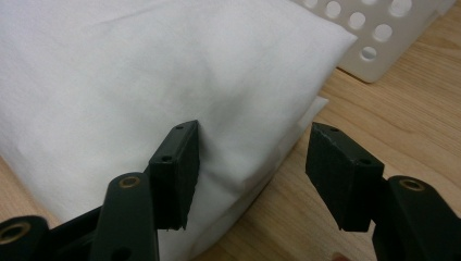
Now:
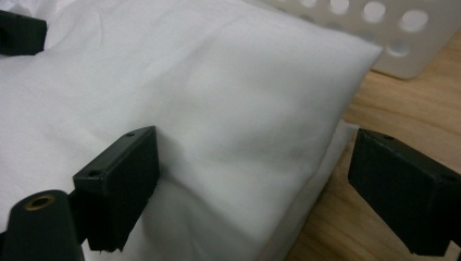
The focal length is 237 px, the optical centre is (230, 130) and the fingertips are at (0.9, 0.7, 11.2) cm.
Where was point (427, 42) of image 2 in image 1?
[388, 52]
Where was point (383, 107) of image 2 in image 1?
[349, 99]
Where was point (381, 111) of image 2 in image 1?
[347, 102]
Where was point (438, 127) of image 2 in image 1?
[385, 120]
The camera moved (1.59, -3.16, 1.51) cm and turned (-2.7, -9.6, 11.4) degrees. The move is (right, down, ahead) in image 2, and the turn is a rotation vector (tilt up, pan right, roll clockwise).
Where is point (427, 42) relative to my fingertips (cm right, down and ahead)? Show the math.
Match in image 1: (388, 52)
Lens distortion: small
Without the rotation = (388, 52) rotated by (2.7, 9.6, -11.4) degrees = (433, -11)
Parallax in y = -11 − 42 = -53 px
Pixels from centre = -11 − 130 = -141 px
Depth = (focal length × move down − pixels from centre × move ahead) ÷ parallax = (237 × (-3.16) − (-141) × 1.51) ÷ (-53) = (-748.92 − (-212.91)) ÷ (-53) = -536.01 ÷ (-53) = 10.1 cm
Right of the camera = (x − centre x) × depth ÷ focal length = (427 − 230) × 10.1 ÷ 237 = 8.4 cm
Down from the camera = (y − centre y) × depth ÷ focal length = (42 − 130) × 10.1 ÷ 237 = -3.8 cm
From the fingertips = (right, down, depth) − fingertips = (8.4, -3.8, 10.1) − (0.9, 0.7, 11.2) = (7.5, -4.5, -1.1) cm
Between the fingers? no
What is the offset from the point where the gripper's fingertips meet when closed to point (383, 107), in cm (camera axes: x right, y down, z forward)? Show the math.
Match in image 1: (349, 99)
Lens distortion: small
Without the rotation = (349, 99) rotated by (2.7, 9.6, -11.4) degrees = (394, 54)
Parallax in y = 54 − 107 = -53 px
Pixels from centre = 54 − 130 = -76 px
Depth = (focal length × move down − pixels from centre × move ahead) ÷ parallax = (237 × (-3.16) − (-76) × 1.51) ÷ (-53) = (-748.92 − (-114.76)) ÷ (-53) = -634.16 ÷ (-53) = 12.0 cm
Right of the camera = (x − centre x) × depth ÷ focal length = (383 − 230) × 12.0 ÷ 237 = 7.7 cm
Down from the camera = (y − centre y) × depth ÷ focal length = (107 − 130) × 12.0 ÷ 237 = -1.2 cm
From the fingertips = (right, down, depth) − fingertips = (7.7, -1.2, 12.0) − (0.9, 0.7, 11.2) = (6.8, -1.9, 0.8) cm
Between the fingers? no
